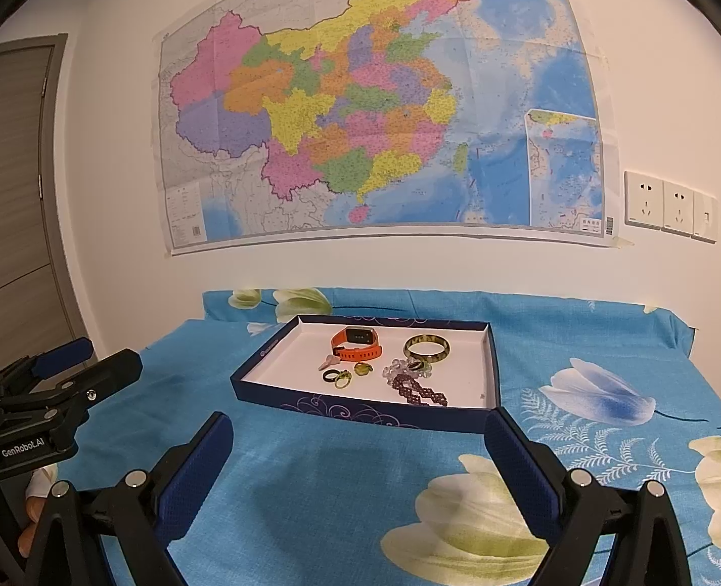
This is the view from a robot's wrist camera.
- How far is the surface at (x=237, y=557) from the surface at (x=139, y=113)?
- The direct distance between the surface at (x=237, y=557) and the surface at (x=139, y=113) works out to 96.4 cm.
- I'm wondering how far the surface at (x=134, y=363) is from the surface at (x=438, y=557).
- The Euclidean distance from the surface at (x=438, y=557) to the surface at (x=134, y=363) measures 22.6 cm.
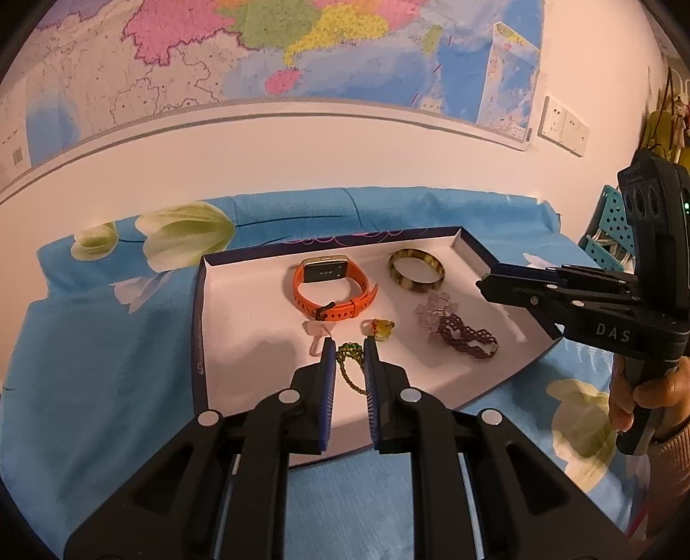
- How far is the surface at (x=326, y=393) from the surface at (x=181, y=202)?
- The direct distance between the surface at (x=326, y=393) and the surface at (x=181, y=202) works out to 28.5 cm.
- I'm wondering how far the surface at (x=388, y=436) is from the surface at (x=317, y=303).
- The Euclidean distance from the surface at (x=317, y=303) to the surface at (x=388, y=436) measures 16.7 cm.
